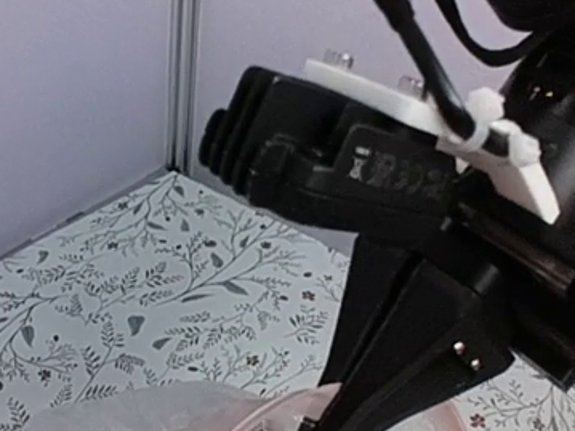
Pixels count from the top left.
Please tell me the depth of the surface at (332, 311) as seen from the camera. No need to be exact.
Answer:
639 millimeters
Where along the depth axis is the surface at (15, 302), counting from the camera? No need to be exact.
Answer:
560 millimeters
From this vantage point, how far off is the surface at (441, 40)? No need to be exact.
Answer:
606 millimeters
